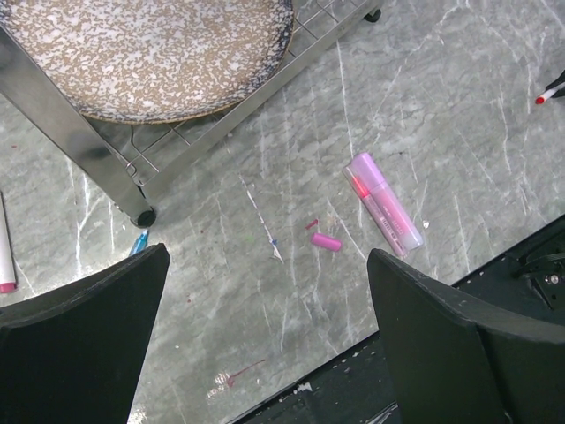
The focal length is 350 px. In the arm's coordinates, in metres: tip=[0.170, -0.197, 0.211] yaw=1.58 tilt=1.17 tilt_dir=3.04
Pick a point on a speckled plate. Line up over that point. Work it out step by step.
Speckled plate: at (151, 53)
Spot straight below the gripper: (226, 285)
Error right in the image: about -0.087 m
Error up in the image: about 0.211 m
Image right, in the arm's axes = (cos(yaw), sin(yaw)) = (cos(1.58), sin(1.58)) = (-0.009, 1.000)
Image up, in the arm's axes = (-sin(yaw), cos(yaw)) = (-1.000, -0.009)
Move = error right * image right + error up * image up = -0.087 * (-0.009, 1.000) + 0.211 * (-1.000, -0.009) = (-0.210, -0.089) m
Target = tip + move = (0.170, -0.197) + (-0.210, -0.089) = (-0.040, -0.286) m
Distance to move = sqrt((-0.210)^2 + (-0.089)^2) = 0.228 m
Lined up already (within 0.02 m)? 0.228 >= 0.02, so no
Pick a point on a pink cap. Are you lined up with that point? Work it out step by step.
Pink cap: at (326, 241)
Spot straight below the gripper: (226, 285)
Error right in the image: about 0.099 m
Error up in the image: about 0.047 m
Image right, in the arm's axes = (cos(yaw), sin(yaw)) = (cos(1.58), sin(1.58)) = (-0.009, 1.000)
Image up, in the arm's axes = (-sin(yaw), cos(yaw)) = (-1.000, -0.009)
Move = error right * image right + error up * image up = 0.099 * (-0.009, 1.000) + 0.047 * (-1.000, -0.009) = (-0.048, 0.099) m
Target = tip + move = (0.170, -0.197) + (-0.048, 0.099) = (0.122, -0.098) m
Distance to move = sqrt((-0.048)^2 + 0.099^2) = 0.110 m
Lined up (within 0.02 m)? 0.110 >= 0.02, so no
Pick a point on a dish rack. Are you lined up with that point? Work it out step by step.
Dish rack: at (75, 132)
Spot straight below the gripper: (226, 285)
Error right in the image: about -0.096 m
Error up in the image: about 0.065 m
Image right, in the arm's axes = (cos(yaw), sin(yaw)) = (cos(1.58), sin(1.58)) = (-0.009, 1.000)
Image up, in the arm's axes = (-sin(yaw), cos(yaw)) = (-1.000, -0.009)
Move = error right * image right + error up * image up = -0.096 * (-0.009, 1.000) + 0.065 * (-1.000, -0.009) = (-0.064, -0.097) m
Target = tip + move = (0.170, -0.197) + (-0.064, -0.097) = (0.106, -0.294) m
Distance to move = sqrt((-0.064)^2 + (-0.097)^2) = 0.116 m
Lined up (within 0.02 m)? 0.116 >= 0.02, so no
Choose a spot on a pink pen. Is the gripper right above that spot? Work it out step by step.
Pink pen: at (386, 205)
Spot straight below the gripper: (226, 285)
Error right in the image: about 0.166 m
Error up in the image: about 0.088 m
Image right, in the arm's axes = (cos(yaw), sin(yaw)) = (cos(1.58), sin(1.58)) = (-0.009, 1.000)
Image up, in the arm's axes = (-sin(yaw), cos(yaw)) = (-1.000, -0.009)
Move = error right * image right + error up * image up = 0.166 * (-0.009, 1.000) + 0.088 * (-1.000, -0.009) = (-0.089, 0.165) m
Target = tip + move = (0.170, -0.197) + (-0.089, 0.165) = (0.081, -0.032) m
Distance to move = sqrt((-0.089)^2 + 0.165^2) = 0.187 m
Lined up (within 0.02 m)? 0.187 >= 0.02, so no
